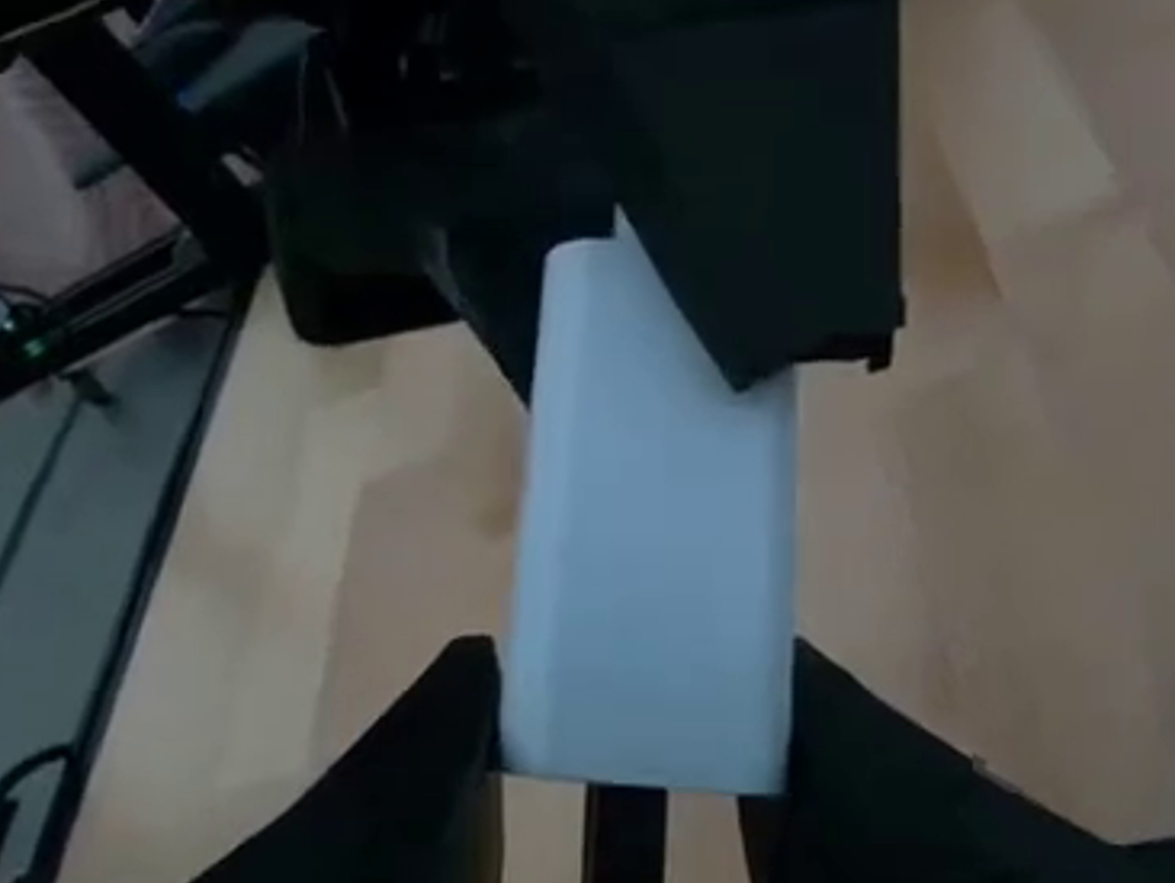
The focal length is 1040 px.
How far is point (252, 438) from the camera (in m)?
0.50
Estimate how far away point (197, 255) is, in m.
0.61
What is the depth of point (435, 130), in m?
0.15
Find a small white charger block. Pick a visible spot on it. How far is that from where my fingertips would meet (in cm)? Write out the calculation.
Where the fingertips would meet: at (621, 676), depth ≈ 10.9 cm
Small white charger block: at (650, 656), depth ≈ 8.2 cm
Forward = object depth - fingertip depth = 8.2 - 10.9 = -2.7 cm
Right of the fingertips ≈ 0.0 cm
Down from the fingertips ≈ -0.6 cm
Distance = √(forward² + right² + down²) = √((-2.7)² + 0.0² + (-0.6)²) = 2.8 cm
